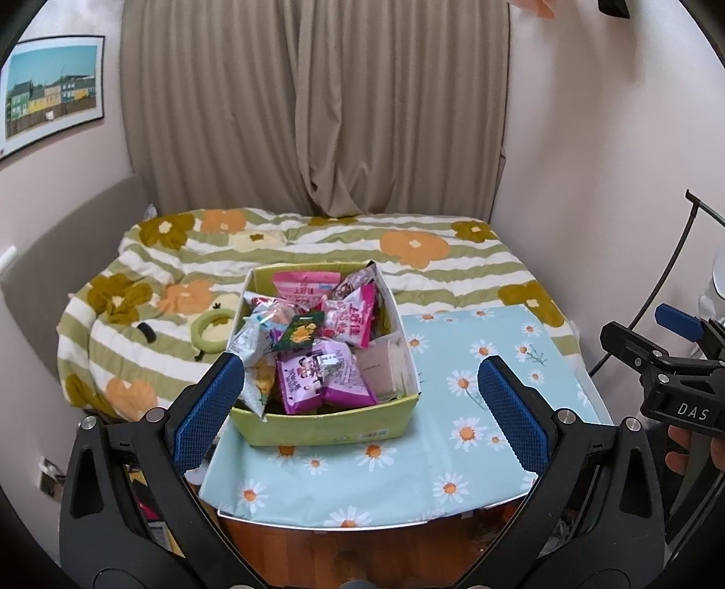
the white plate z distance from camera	not in frame
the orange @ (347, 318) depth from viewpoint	not found
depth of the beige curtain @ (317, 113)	119.2 centimeters
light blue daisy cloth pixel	(453, 449)
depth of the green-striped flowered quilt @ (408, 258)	113.5 centimeters
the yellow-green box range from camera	31.7 centimeters
